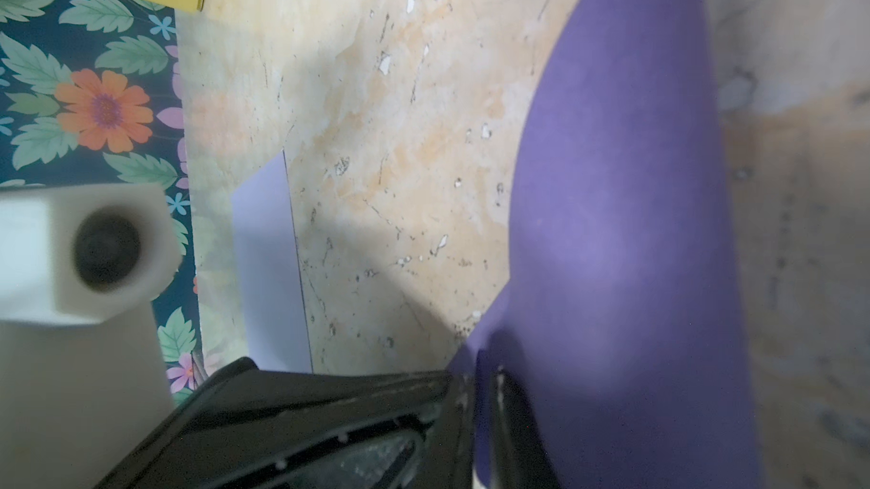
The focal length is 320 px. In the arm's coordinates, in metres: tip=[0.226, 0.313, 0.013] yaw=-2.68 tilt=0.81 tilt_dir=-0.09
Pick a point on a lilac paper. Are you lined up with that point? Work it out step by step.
Lilac paper: pixel (262, 209)
Where the gripper would land if lowered vertically: (478, 386)
Error right in the picture ≈ -0.217 m
Error up in the picture ≈ 0.037 m
Picture right, in the arm's axes = (cos(yaw), sin(yaw)) = (cos(-2.68), sin(-2.68)) = (-0.895, -0.445)
Picture up, in the arm's axes = (-sin(yaw), cos(yaw)) = (0.445, -0.895)
Move = error right × picture right + error up × picture up = -0.217 × (-0.895, -0.445) + 0.037 × (0.445, -0.895) = (0.211, 0.063) m
New position = tip + move = (0.226, 0.313) + (0.211, 0.063) = (0.437, 0.376) m
Length of the move = √(0.211² + 0.063²) = 0.220 m
Lined up (within 0.02 m)? 0.220 ≥ 0.02, so no
